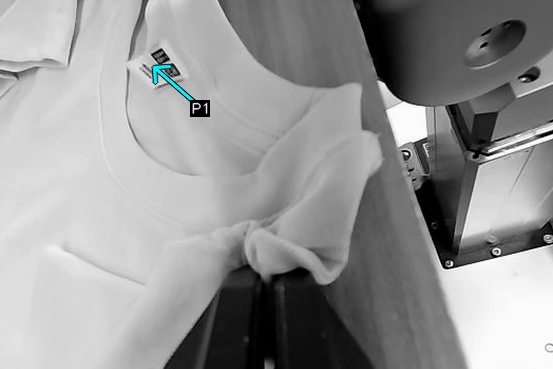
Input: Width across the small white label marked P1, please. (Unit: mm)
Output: Around 17 mm, I'd say.
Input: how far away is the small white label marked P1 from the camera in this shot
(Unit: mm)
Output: 142 mm or so.
